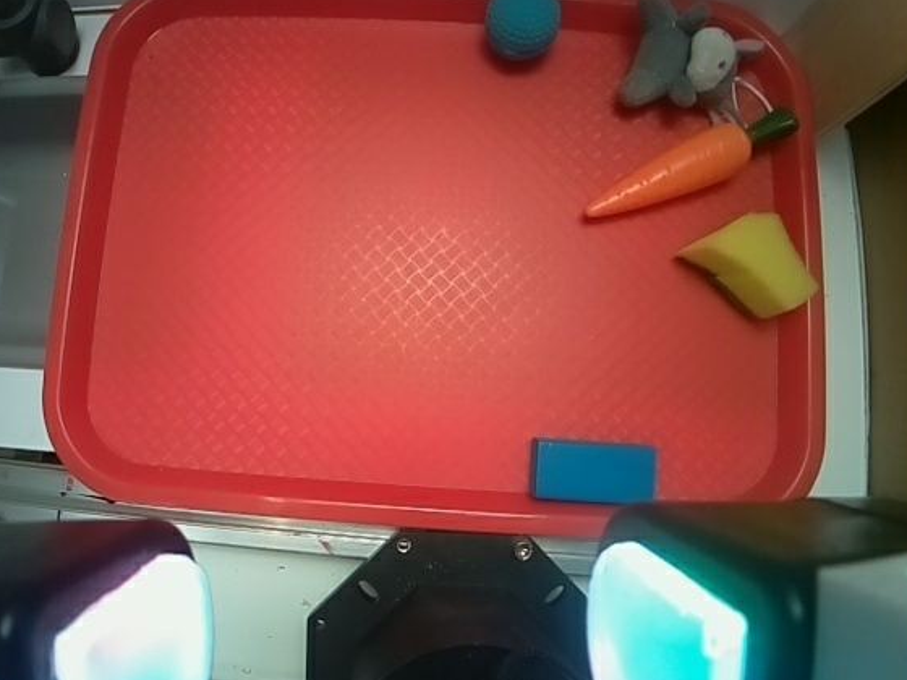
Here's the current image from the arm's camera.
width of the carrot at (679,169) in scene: 1.0 inches
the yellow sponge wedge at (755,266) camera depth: 9.8 inches
